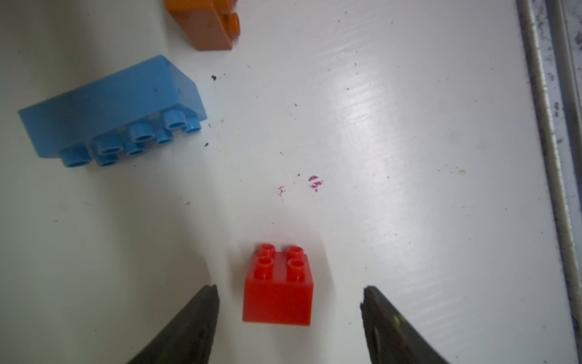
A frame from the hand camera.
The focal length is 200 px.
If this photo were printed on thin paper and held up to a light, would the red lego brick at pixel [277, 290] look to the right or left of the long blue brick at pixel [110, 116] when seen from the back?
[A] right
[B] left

B

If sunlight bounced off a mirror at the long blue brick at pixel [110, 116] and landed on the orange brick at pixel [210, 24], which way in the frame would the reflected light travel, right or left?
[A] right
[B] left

A

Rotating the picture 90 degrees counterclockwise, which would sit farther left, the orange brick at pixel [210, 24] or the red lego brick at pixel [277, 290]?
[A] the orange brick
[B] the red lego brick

A

